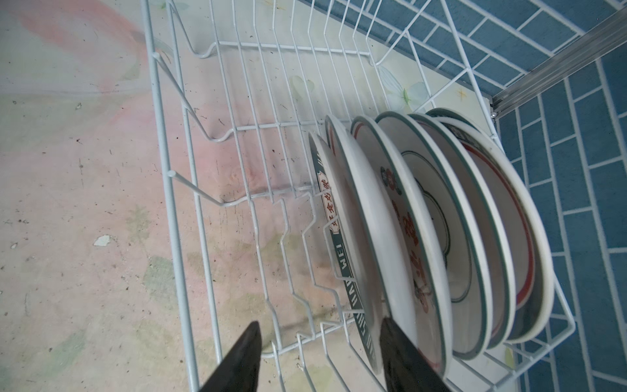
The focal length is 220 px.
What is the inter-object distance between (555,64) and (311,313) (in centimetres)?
60.4

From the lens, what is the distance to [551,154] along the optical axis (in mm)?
412

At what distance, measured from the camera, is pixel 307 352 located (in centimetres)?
24.3

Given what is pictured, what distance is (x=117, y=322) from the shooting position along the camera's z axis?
0.20 meters

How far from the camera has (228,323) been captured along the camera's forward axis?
0.740 feet

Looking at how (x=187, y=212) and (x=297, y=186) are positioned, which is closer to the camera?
(x=187, y=212)

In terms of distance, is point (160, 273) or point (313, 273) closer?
point (160, 273)

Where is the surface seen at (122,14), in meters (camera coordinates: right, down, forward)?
(-0.235, -0.214, 0.265)

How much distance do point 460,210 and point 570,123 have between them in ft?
1.57

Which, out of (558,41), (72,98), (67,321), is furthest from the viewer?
(558,41)

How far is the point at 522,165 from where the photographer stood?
0.46 metres

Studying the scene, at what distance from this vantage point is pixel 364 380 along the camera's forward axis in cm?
25.5

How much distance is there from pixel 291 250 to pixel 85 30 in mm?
327

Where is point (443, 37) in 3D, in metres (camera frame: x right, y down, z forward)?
(0.233, -0.296, 0.414)

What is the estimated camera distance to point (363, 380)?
25.5cm

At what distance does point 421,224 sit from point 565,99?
1.761ft

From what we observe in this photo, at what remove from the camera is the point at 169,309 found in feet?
0.70
